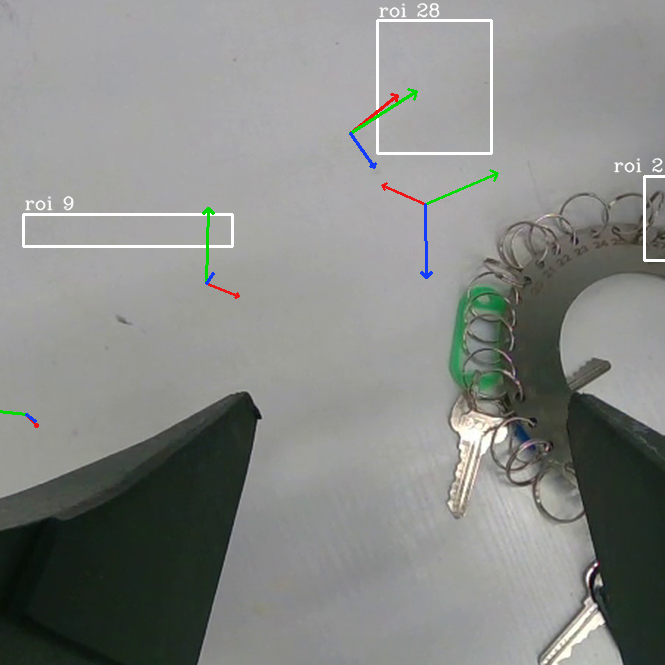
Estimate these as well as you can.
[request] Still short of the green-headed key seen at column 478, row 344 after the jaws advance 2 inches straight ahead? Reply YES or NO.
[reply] YES.
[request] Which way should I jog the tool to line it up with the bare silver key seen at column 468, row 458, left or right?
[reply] right
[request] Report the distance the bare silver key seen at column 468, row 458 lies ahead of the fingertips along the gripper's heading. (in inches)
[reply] 1.2
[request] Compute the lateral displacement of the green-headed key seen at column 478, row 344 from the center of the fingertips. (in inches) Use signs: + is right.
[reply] 1.2
